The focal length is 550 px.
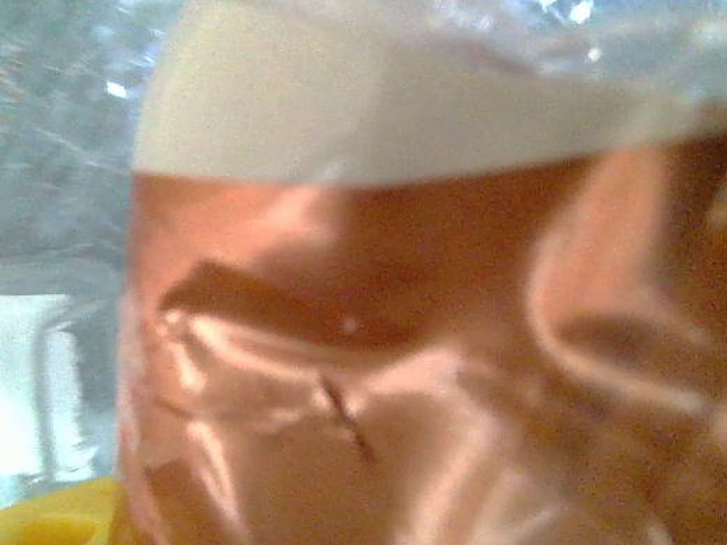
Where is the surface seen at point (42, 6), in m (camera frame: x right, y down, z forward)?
(-0.093, -0.077, 0.154)

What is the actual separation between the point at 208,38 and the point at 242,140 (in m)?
0.030

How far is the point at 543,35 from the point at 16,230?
6.46 inches

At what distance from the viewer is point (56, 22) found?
0.154m

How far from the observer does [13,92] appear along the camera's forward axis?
15.9 centimetres

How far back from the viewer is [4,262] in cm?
16.5

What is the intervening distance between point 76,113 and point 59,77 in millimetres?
11

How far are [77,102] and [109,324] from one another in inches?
2.59

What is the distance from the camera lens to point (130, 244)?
157 mm

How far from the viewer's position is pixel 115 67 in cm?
15.3

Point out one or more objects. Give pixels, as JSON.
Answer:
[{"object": "brown-label bottle", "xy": [447, 371]}]

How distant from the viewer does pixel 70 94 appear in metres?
0.156

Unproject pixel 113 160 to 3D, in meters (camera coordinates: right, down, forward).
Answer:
(-0.073, -0.033, 0.157)

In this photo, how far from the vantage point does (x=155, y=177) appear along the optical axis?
0.153 meters

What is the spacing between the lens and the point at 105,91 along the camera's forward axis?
155 millimetres
